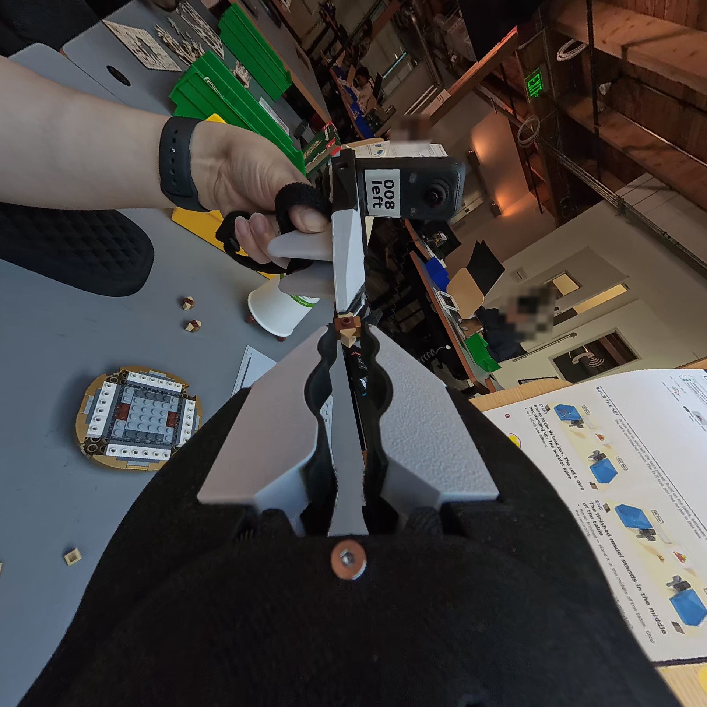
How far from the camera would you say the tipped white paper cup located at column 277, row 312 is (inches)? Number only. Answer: 17.8
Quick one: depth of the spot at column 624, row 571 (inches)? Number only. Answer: 12.8
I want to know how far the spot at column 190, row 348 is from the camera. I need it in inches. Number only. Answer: 14.4
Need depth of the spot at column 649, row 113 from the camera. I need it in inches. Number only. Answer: 142.1
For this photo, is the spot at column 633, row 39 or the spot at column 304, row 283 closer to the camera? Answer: spot at column 304, row 283
